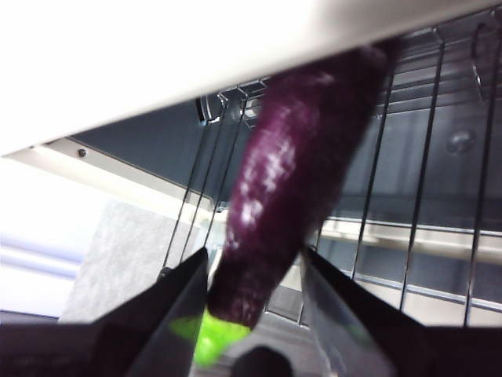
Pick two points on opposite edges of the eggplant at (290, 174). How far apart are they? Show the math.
Physical size ≈ 3.0 cm
Endpoints: (244, 155), (338, 194)
Size in pixels = √((338 − 244)² + (194 − 155)²) = 102 px
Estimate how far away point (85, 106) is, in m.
0.11
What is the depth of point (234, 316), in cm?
11.1
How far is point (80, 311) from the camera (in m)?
0.52
